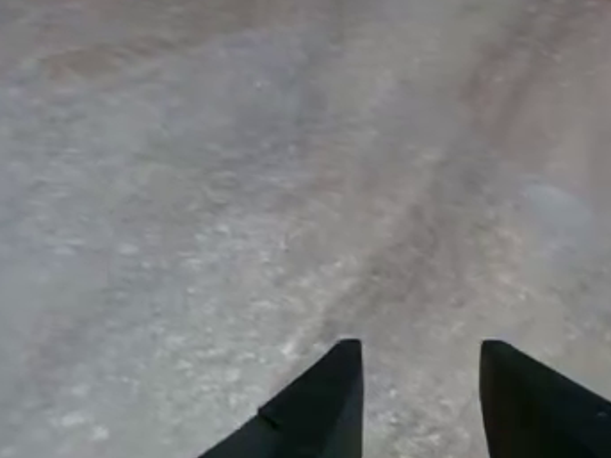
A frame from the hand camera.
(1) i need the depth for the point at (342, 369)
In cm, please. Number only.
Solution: 8.7
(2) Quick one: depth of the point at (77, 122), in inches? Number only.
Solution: 12.1
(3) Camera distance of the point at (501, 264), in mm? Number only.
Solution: 246
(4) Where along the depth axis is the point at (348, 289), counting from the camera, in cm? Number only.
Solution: 24.5
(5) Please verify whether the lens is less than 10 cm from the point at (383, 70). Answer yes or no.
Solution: no
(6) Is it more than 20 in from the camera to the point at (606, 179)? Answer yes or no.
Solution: no
